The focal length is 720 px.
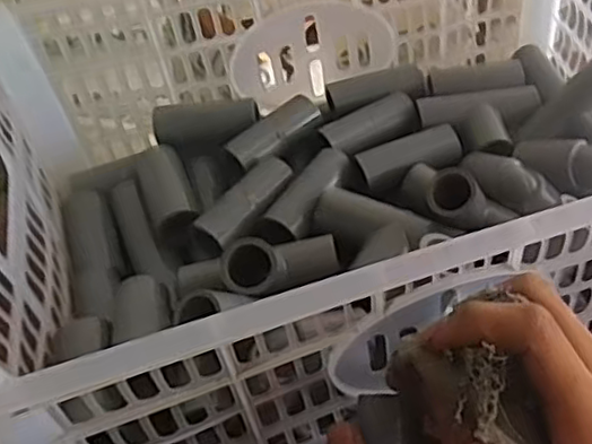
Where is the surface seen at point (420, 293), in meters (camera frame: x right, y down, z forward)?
(0.059, 0.032, 0.326)

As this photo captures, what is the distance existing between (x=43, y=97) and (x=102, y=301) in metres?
0.14

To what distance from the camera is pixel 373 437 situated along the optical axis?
307mm

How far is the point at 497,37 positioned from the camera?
0.46 metres

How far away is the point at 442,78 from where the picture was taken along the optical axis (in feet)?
1.66

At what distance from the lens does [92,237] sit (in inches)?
19.33

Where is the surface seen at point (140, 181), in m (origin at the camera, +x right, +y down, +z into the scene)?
(-0.098, -0.029, 0.506)

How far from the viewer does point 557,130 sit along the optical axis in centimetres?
45.3

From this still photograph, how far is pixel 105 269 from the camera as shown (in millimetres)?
474

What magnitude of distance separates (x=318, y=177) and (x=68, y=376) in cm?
20.5

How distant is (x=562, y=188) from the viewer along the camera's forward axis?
1.356ft

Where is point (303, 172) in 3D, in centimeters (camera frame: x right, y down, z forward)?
(0.8, -3.2, 46.0)

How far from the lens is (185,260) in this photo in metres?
0.47

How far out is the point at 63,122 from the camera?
0.52 m
